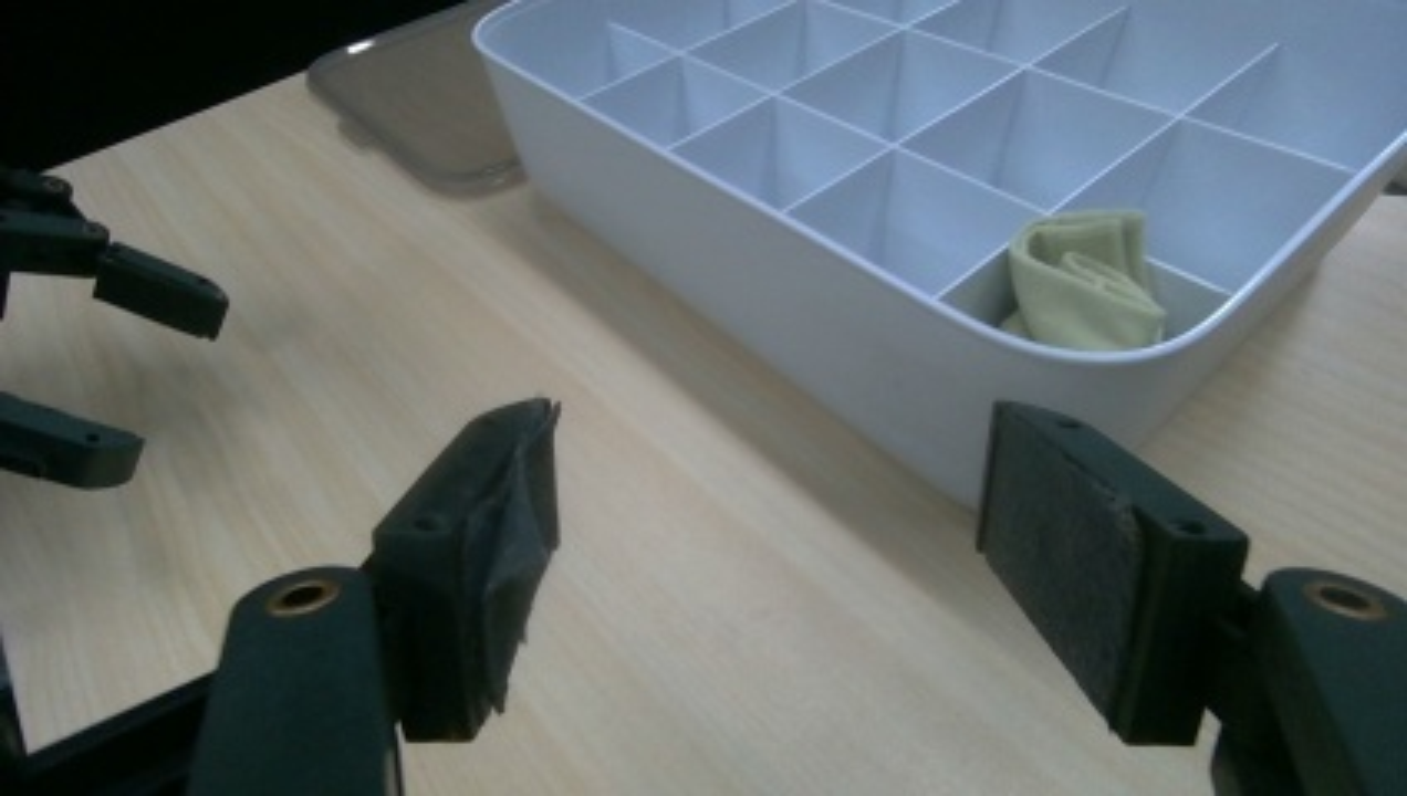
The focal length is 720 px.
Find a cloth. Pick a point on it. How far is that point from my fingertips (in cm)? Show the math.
Where the fingertips would meet: pixel (759, 439), depth ≈ 11.2 cm
Cloth: pixel (1083, 276), depth ≈ 20.1 cm
Forward = object depth − fingertip depth = 20.1 − 11.2 = 8.9 cm
Right of the fingertips ≈ 9.8 cm
Down from the fingertips ≈ -4.0 cm
Total distance = √(forward² + right² + down²) = √(8.9² + 9.8² + (-4.0)²) = 13.8 cm
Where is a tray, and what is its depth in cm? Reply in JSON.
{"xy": [808, 150], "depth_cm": 29.2}
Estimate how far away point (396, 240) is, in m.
0.348
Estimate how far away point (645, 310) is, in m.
0.297
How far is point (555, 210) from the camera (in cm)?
35.1
